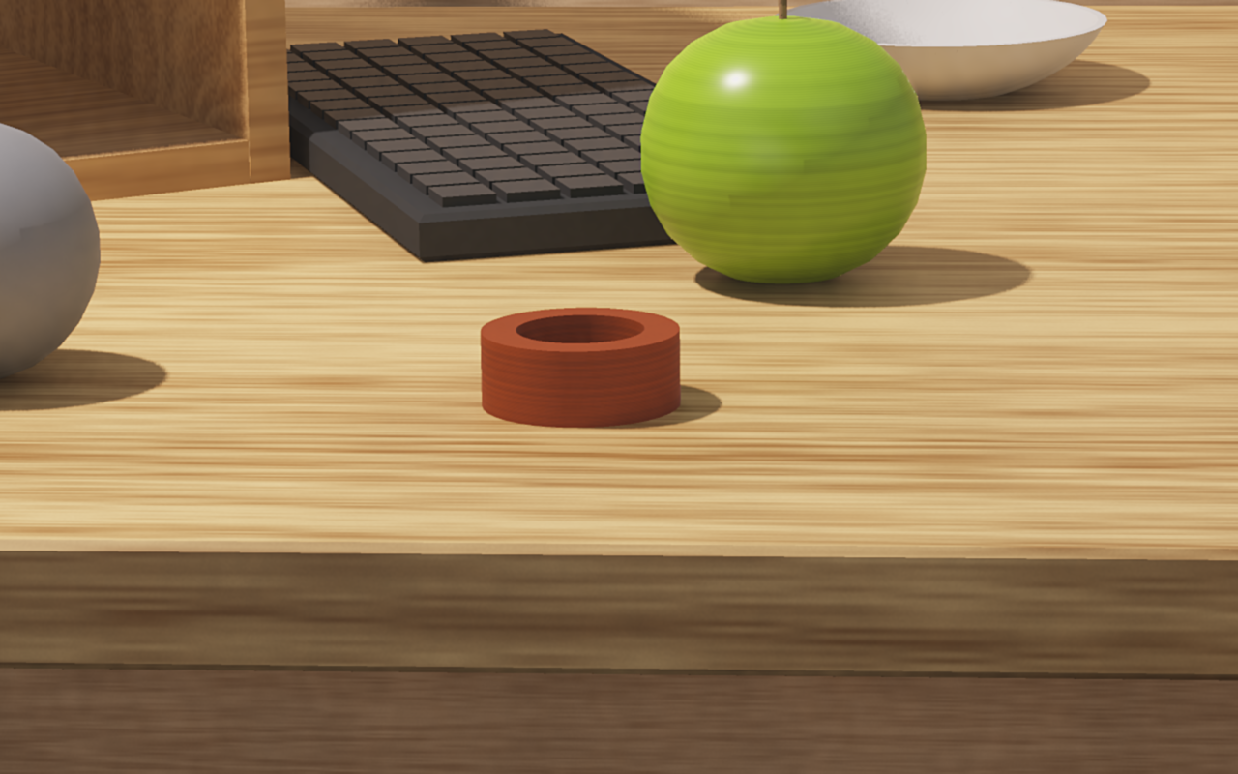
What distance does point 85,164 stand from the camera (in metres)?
1.394

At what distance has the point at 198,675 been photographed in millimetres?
1985

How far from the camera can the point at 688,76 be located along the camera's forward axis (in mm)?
1245

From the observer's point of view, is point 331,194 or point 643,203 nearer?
point 643,203

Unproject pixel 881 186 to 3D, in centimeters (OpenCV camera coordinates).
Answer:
(7.1, -5.4, 123.9)

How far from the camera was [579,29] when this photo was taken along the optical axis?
1.708 meters

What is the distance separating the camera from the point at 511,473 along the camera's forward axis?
1.071 metres

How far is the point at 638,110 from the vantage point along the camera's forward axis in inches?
56.95

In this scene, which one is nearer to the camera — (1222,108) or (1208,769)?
(1222,108)

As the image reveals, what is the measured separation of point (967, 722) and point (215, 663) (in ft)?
3.200

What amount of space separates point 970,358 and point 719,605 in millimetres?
191

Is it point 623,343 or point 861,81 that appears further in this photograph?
point 861,81

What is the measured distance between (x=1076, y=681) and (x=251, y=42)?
66.7 centimetres

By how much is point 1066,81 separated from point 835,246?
360 millimetres

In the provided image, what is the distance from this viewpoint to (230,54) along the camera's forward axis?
1.423m

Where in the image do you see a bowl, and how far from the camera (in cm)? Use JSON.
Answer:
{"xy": [968, 26], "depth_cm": 161.5}

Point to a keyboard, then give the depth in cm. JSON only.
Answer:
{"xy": [478, 141], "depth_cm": 139.3}

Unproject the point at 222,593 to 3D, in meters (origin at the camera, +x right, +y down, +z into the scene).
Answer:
(-0.088, 0.046, 1.017)

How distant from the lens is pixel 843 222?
1.237 m
